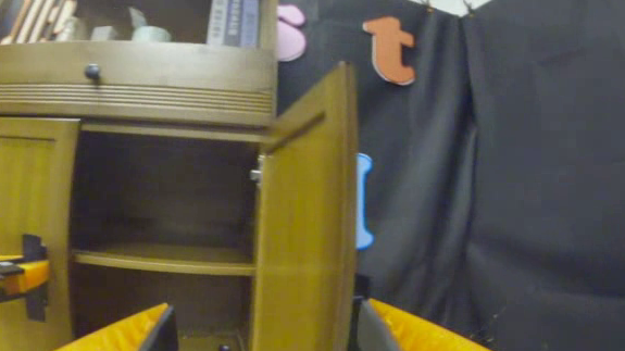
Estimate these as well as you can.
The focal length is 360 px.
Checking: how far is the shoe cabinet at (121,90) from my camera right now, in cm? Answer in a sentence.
From the lens, the shoe cabinet at (121,90) is about 43.3 cm away.
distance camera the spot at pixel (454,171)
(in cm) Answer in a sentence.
The spot at pixel (454,171) appears at a camera distance of 114.4 cm.
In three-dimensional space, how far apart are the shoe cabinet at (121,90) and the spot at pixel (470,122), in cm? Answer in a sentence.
The distance of the shoe cabinet at (121,90) from the spot at pixel (470,122) is about 115.6 cm.
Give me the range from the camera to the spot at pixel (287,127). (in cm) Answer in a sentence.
The spot at pixel (287,127) lies at roughly 38.7 cm from the camera.
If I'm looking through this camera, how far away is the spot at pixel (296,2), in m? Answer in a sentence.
In this image, the depth of the spot at pixel (296,2) is roughly 1.083 m.
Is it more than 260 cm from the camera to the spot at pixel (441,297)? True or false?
False.
